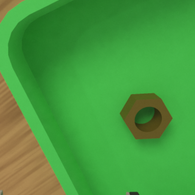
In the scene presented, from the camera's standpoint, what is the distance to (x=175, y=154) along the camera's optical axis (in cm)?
22.5

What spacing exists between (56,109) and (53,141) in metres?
0.04

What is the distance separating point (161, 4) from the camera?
18.8cm

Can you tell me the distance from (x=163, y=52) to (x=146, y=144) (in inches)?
3.10

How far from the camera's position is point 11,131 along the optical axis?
206 mm

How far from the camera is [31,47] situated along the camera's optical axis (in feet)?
0.61

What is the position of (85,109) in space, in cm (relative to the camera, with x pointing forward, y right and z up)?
(20.4, -1.0, -0.9)

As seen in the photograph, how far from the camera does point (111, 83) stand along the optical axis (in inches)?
7.90

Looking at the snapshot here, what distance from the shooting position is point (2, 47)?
141 mm

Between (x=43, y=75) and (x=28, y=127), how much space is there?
48 mm

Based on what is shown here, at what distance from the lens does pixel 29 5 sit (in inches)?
5.38

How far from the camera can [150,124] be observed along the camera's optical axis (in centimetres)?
20.7

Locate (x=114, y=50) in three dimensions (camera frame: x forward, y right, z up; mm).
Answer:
(194, 13, 36)
